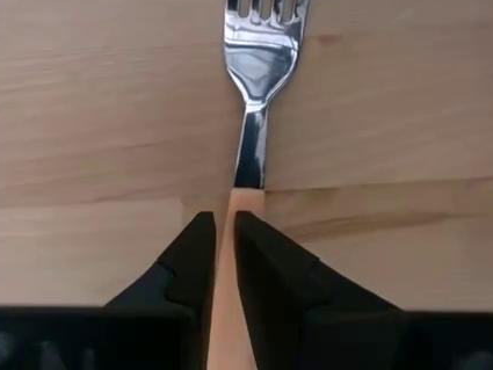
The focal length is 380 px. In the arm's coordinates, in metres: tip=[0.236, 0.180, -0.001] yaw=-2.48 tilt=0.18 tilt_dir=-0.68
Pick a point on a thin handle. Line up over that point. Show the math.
Thin handle: pixel (231, 352)
Going straight down, the gripper lands at: (226, 214)
Error right in the image ~ 0.002 m
Error up in the image ~ -0.046 m
Image right, in the arm's axes = (cos(yaw), sin(yaw)) = (cos(-2.48), sin(-2.48)) = (-0.789, -0.614)
Image up, in the arm's axes = (-sin(yaw), cos(yaw)) = (0.614, -0.789)
Move = error right * image right + error up * image up = 0.002 * (-0.789, -0.614) + (-0.046) * (0.614, -0.789) = (-0.030, 0.035) m
Goal = tip + move = (0.236, 0.180) + (-0.030, 0.035) = (0.206, 0.215) m
Length of the move = sqrt((-0.030)**2 + 0.035**2) = 0.046 m
Lined up before moving (within 0.02 m)? 0.046 >= 0.02, so no
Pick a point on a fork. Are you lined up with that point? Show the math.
Fork: pixel (265, 38)
Going straight down, the gripper lands at: (226, 214)
Error right in the image ~ 0.010 m
Error up in the image ~ 0.054 m
Image right, in the arm's axes = (cos(yaw), sin(yaw)) = (cos(-2.48), sin(-2.48)) = (-0.789, -0.614)
Image up, in the arm's axes = (-sin(yaw), cos(yaw)) = (0.614, -0.789)
Move = error right * image right + error up * image up = 0.010 * (-0.789, -0.614) + 0.054 * (0.614, -0.789) = (0.025, -0.049) m
Goal = tip + move = (0.236, 0.180) + (0.025, -0.049) = (0.261, 0.131) m
Length of the move = sqrt(0.025**2 + (-0.049)**2) = 0.055 m
Lined up (within 0.02 m)? 0.055 >= 0.02, so no
